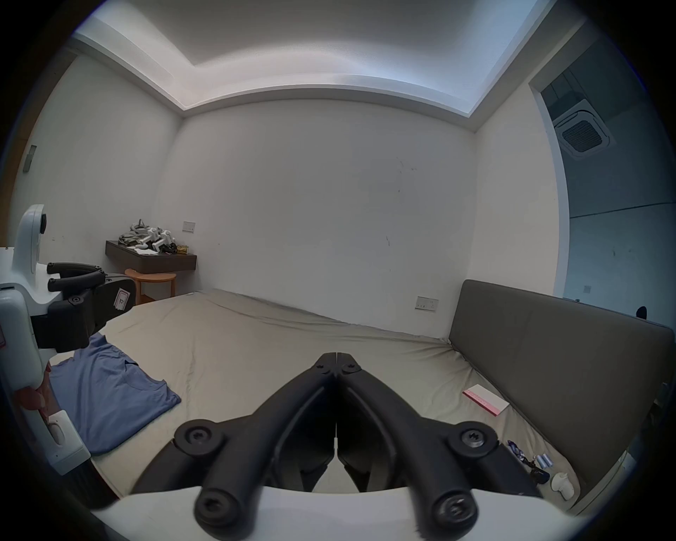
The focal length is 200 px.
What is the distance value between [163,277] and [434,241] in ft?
6.618

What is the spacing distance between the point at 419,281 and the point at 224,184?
1834 mm

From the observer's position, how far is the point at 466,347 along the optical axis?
1064 millimetres

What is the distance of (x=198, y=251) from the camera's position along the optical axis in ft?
5.102

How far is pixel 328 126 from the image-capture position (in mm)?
1392

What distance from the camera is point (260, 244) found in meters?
1.493

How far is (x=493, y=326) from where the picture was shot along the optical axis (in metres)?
0.864

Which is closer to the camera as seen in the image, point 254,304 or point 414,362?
point 414,362

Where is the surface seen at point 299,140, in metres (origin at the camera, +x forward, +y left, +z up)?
(1.419, 0.326, 1.090)

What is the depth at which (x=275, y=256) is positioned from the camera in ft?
4.877

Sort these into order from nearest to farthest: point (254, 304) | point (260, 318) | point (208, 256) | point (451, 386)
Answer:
point (451, 386)
point (260, 318)
point (254, 304)
point (208, 256)

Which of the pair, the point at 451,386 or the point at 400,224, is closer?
the point at 451,386

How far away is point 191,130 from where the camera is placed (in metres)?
1.506

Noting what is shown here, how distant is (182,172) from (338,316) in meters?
2.168

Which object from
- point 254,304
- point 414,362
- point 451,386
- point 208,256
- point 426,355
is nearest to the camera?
point 451,386

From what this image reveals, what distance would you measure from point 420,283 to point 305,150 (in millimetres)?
1386

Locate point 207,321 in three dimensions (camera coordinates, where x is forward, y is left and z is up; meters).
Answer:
(0.921, 0.712, -0.279)

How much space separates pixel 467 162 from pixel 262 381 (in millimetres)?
2024

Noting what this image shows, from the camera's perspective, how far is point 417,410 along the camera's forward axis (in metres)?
0.570

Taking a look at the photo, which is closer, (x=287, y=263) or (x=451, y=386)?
(x=451, y=386)

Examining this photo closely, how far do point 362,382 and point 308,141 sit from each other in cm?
175.7

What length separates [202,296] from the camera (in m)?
1.264

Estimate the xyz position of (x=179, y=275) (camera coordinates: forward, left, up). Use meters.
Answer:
(1.592, 1.585, -0.053)
